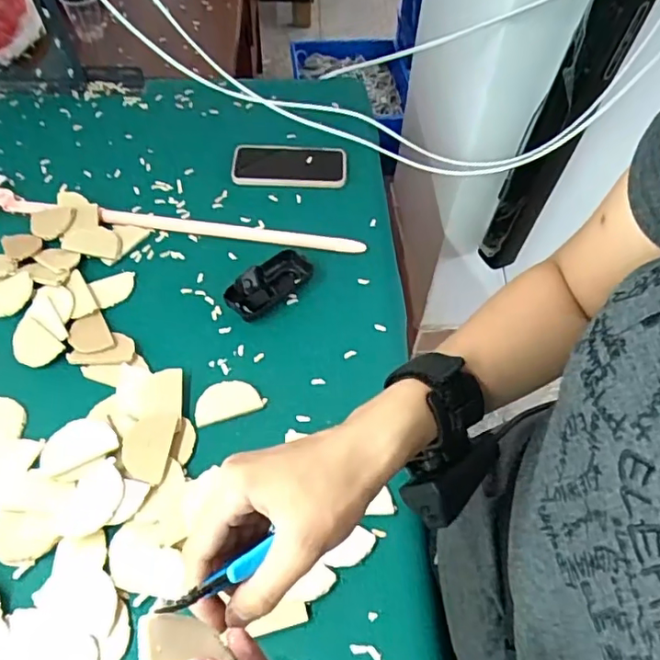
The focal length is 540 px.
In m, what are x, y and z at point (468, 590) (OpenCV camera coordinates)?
(0.093, 0.175, 0.364)

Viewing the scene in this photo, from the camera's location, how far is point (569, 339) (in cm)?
34.1

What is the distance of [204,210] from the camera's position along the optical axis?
73.1 cm

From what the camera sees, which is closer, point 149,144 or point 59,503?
point 59,503

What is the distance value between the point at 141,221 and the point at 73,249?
0.093m

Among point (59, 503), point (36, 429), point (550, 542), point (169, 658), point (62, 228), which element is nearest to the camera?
point (169, 658)

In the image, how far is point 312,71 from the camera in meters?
1.829

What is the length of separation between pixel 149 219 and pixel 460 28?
19.81 inches

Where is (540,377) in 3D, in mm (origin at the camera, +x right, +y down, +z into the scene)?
(133, 30, 342)

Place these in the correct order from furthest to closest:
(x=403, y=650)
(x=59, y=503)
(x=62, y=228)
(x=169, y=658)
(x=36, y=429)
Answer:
(x=62, y=228) → (x=36, y=429) → (x=59, y=503) → (x=403, y=650) → (x=169, y=658)

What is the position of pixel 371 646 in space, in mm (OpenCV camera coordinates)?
(35, 262, 447)

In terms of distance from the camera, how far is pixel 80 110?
0.854 metres

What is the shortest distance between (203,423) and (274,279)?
0.638 ft

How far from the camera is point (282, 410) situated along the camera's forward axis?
0.570 m

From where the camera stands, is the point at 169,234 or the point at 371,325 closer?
the point at 371,325

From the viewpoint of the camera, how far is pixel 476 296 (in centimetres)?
118.6

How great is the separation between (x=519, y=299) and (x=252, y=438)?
1.041ft

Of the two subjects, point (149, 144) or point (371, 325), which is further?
point (149, 144)

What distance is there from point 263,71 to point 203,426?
6.313ft

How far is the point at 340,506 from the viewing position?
262 millimetres

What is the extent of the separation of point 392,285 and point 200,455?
0.304m

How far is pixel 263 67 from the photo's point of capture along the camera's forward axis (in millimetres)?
2097

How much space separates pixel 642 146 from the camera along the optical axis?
277 millimetres
